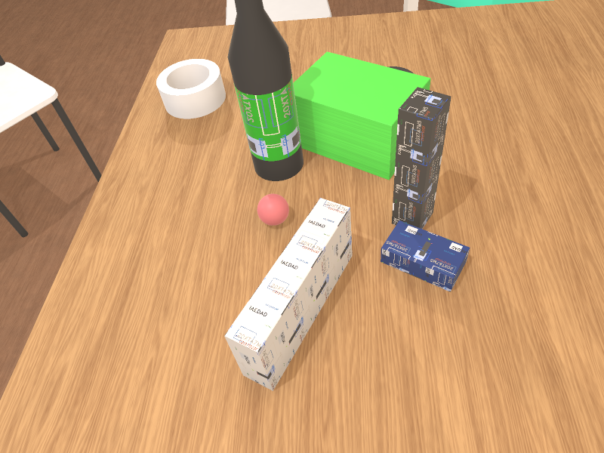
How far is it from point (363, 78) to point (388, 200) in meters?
0.181

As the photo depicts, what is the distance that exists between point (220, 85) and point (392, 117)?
34.8 centimetres

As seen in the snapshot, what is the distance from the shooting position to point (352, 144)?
68.2 centimetres

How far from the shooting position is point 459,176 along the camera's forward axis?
682mm

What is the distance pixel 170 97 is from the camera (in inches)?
31.84

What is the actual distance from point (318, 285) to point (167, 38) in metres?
0.750

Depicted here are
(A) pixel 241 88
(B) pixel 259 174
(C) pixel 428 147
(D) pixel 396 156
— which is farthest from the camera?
(B) pixel 259 174

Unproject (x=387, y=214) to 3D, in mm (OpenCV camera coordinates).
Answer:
(115, -16, 650)

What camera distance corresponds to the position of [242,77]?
58.6cm

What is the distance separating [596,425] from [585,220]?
26.1 centimetres

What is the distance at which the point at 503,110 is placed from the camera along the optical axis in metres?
0.764

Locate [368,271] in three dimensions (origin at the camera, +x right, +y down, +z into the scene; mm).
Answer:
(82, 55, 594)

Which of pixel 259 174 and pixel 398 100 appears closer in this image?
pixel 398 100

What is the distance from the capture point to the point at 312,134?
0.718 m

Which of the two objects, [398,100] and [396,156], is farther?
[398,100]

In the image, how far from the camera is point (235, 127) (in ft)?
2.645

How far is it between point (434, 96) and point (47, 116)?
253.6cm

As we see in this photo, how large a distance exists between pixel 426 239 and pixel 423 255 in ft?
0.080

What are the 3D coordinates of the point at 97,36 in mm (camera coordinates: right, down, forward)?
(-1289, -1199, 3046)

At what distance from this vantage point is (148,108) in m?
0.869

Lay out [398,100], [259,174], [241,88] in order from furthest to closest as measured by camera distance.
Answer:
[259,174], [398,100], [241,88]

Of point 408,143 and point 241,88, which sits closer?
point 408,143

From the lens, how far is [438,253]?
1.852 feet
